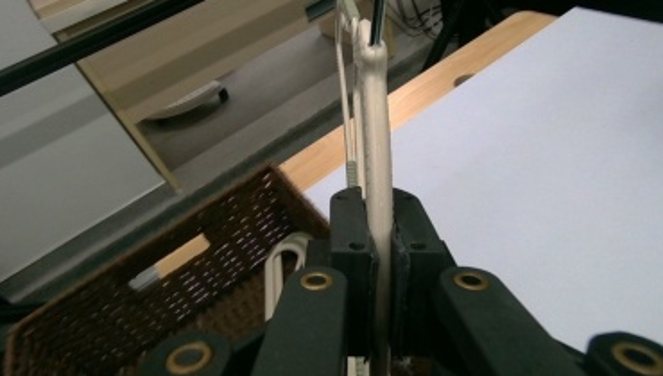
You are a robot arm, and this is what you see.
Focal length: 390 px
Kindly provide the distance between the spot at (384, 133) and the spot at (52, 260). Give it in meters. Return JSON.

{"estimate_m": 1.678}

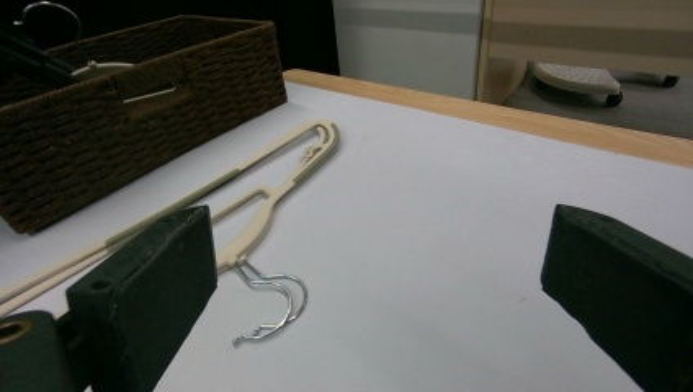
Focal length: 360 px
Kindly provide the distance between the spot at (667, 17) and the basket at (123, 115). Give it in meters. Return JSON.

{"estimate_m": 1.406}

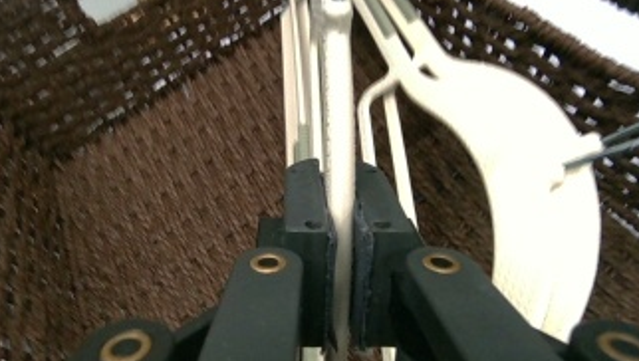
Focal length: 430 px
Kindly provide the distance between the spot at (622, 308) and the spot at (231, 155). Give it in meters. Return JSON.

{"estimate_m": 0.209}

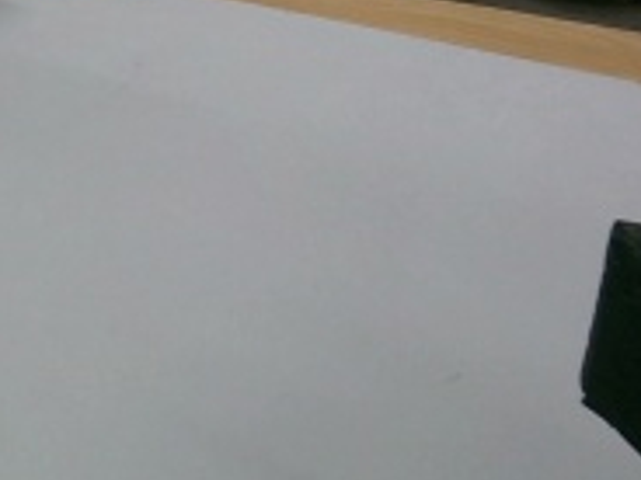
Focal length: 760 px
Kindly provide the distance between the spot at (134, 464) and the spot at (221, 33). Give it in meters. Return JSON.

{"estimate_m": 0.297}

